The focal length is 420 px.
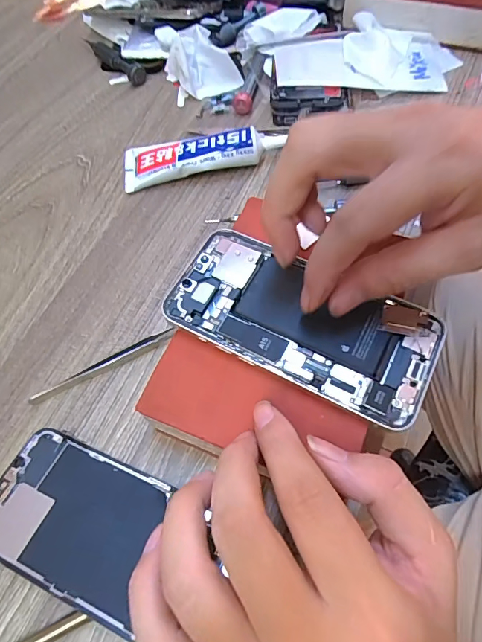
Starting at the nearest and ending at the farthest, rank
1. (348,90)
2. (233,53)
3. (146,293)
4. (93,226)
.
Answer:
1. (146,293)
2. (93,226)
3. (348,90)
4. (233,53)

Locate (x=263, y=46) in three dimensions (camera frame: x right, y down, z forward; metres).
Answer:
(0.022, -0.266, 0.406)

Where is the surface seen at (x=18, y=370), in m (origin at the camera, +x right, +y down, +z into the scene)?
(-0.148, 0.033, 0.284)

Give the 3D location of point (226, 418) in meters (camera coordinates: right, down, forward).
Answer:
(-0.007, 0.049, 0.217)

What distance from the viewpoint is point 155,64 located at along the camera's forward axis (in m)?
0.425

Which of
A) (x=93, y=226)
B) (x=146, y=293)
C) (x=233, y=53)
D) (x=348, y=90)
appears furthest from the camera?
(x=233, y=53)

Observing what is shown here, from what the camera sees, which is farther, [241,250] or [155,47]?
[155,47]

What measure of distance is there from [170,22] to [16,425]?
1.313ft

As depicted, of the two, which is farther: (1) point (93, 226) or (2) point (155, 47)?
(2) point (155, 47)

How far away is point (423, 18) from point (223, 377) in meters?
0.400

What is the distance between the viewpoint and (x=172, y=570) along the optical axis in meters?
0.147

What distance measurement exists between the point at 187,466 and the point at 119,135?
30.3 centimetres

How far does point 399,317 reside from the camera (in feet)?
0.761

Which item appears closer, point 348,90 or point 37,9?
point 348,90

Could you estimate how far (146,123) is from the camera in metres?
0.395

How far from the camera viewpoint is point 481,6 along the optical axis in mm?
372

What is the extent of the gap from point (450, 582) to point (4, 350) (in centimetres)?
28.6

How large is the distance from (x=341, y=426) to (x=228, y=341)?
0.238ft

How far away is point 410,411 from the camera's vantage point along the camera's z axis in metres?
0.209

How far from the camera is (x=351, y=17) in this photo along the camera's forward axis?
0.419 m

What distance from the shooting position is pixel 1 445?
260mm

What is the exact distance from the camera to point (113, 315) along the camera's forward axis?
298 mm

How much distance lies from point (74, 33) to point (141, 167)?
0.256 m
